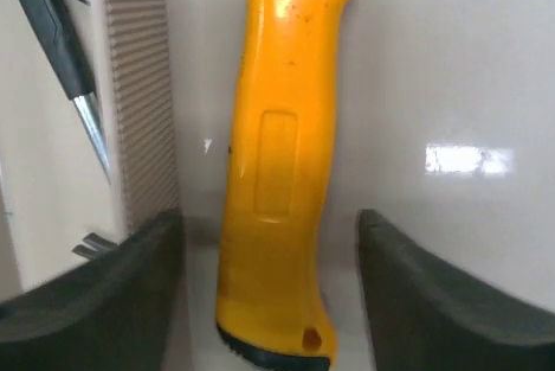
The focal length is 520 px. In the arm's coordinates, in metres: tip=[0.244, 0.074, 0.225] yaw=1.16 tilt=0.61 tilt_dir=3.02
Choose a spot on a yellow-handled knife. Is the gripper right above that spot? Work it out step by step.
Yellow-handled knife: pixel (282, 147)
Going straight down, the gripper lands at: (267, 218)
Gap right in the image ≈ 0.005 m
Gap up in the image ≈ 0.024 m
Image right, in the arm's axes = (cos(yaw), sin(yaw)) = (cos(1.16), sin(1.16)) = (0.399, 0.917)
Image up, in the arm's axes = (-sin(yaw), cos(yaw)) = (-0.917, 0.399)
Move = gap right * image right + gap up * image up = 0.005 * (0.399, 0.917) + 0.024 * (-0.917, 0.399) = (-0.020, 0.014) m
Goal = tip + move = (0.244, 0.074) + (-0.020, 0.014) = (0.224, 0.088) m
Distance to move = sqrt((-0.020)^2 + 0.014^2) = 0.024 m
Lined up (within 0.02 m)? 0.024 >= 0.02, so no
